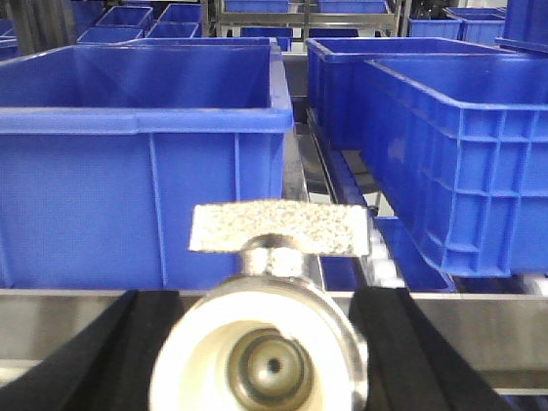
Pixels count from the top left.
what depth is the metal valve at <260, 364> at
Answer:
4.1 inches
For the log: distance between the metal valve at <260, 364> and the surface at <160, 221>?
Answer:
11.4 inches
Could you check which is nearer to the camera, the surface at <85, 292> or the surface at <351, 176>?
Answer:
the surface at <85, 292>
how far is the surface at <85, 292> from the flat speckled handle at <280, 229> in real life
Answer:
12.7 inches
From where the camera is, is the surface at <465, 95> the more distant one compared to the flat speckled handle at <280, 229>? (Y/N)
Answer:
Y
